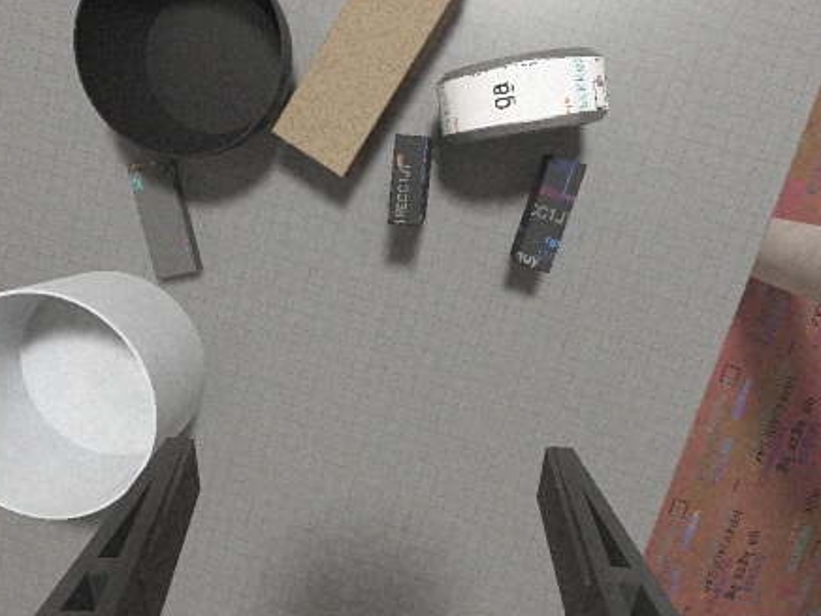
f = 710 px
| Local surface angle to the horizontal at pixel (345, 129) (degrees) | 0° |
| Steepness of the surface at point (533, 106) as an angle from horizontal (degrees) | 2° |
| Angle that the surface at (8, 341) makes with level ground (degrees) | 88° |
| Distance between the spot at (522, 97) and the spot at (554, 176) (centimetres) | 6.1 centimeters |
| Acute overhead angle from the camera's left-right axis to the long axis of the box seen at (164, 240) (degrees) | 78° |
